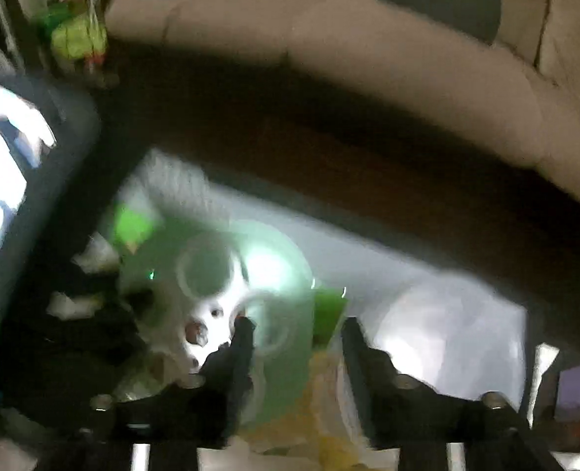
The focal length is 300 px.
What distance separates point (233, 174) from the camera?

162 millimetres.

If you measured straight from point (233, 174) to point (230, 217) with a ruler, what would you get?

36 millimetres.

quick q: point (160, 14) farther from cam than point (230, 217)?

Yes.

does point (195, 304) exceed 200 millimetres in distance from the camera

No.

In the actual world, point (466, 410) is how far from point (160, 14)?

863 millimetres.

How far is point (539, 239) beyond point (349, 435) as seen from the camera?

546 millimetres.

